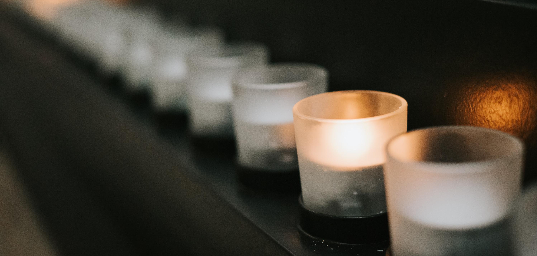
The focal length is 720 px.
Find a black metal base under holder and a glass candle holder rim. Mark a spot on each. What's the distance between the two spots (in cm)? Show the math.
Black metal base under holder: at (344, 227), depth ≈ 38.4 cm
Glass candle holder rim: at (456, 165), depth ≈ 30.9 cm
Offset in the image plane ≈ 5.4 cm
Depth offset = 38.4 − 30.9 = 7.5 cm
Distance = √(offset in the image plane² + depth offset²) = √(5.4² + 7.5²) = 9.2 cm
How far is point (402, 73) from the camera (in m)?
0.427
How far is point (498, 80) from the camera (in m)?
0.366
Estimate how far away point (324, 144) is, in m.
0.373
